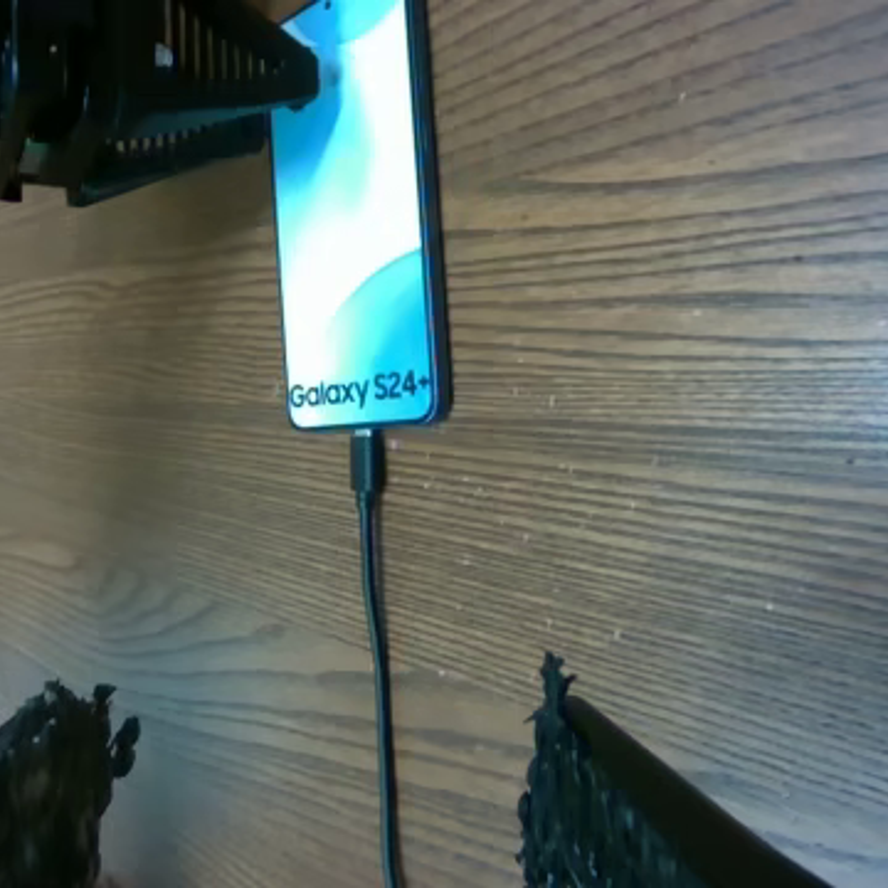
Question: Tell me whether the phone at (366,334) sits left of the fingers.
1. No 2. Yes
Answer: 1

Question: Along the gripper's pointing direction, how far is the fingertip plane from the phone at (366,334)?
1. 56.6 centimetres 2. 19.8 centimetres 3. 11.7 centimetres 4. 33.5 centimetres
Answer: 2

